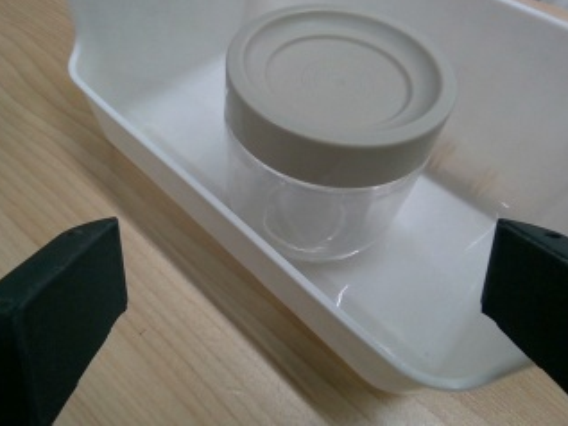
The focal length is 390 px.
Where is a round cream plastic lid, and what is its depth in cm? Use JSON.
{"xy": [341, 83], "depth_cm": 13.6}
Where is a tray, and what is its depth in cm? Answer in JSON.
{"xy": [542, 153], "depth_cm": 18.4}
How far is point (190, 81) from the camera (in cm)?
26.0
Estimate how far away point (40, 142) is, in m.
0.229
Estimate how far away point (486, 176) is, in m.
0.210
